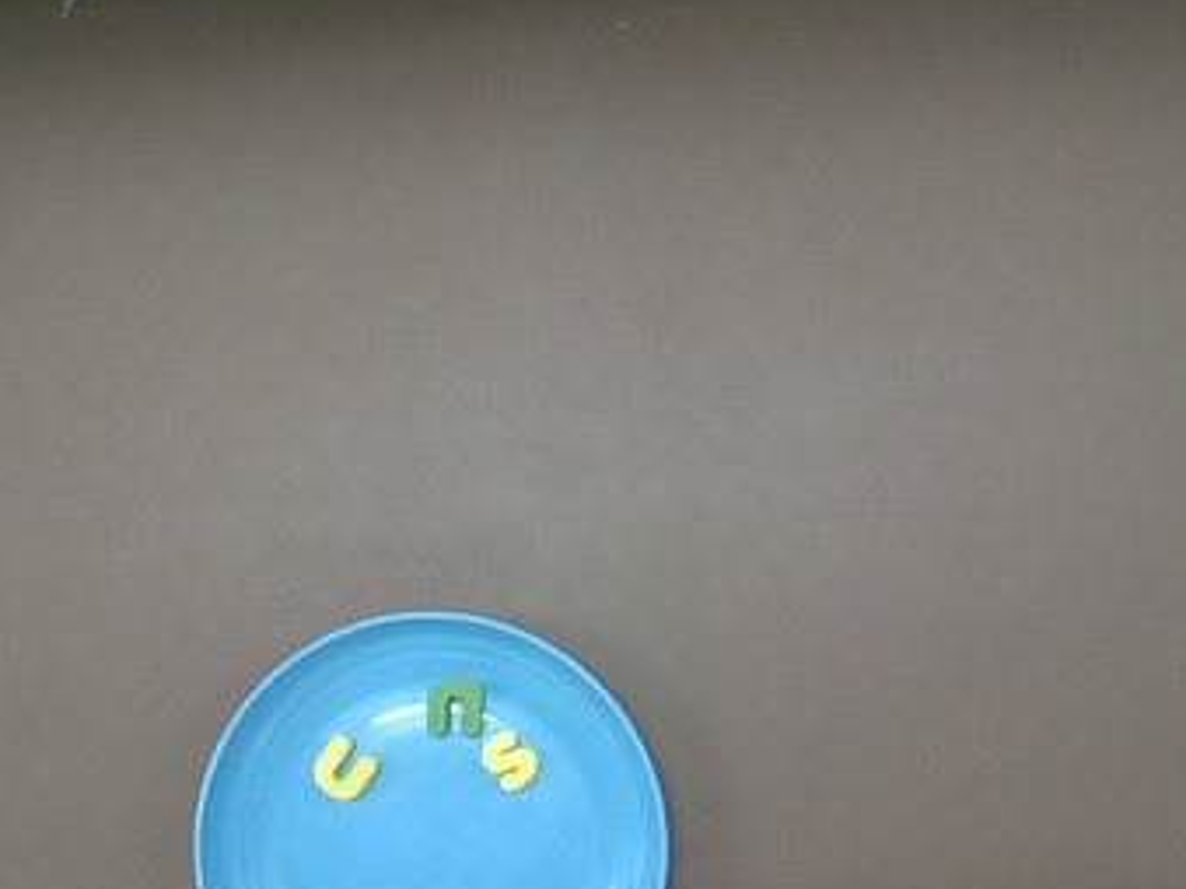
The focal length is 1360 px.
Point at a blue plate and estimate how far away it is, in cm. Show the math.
Position in the image: (432, 824)
Opposite edges: (197, 848), (666, 848)
Apparent size = 666 - 197 = 469 px
True size ~ 19.8 cm
Depth = focal length * true size / apparent size = 1360 * 19.8 / 469 = 57.4 cm
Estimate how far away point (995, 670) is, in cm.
58.2
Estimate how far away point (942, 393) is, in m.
0.584
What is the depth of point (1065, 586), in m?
0.582
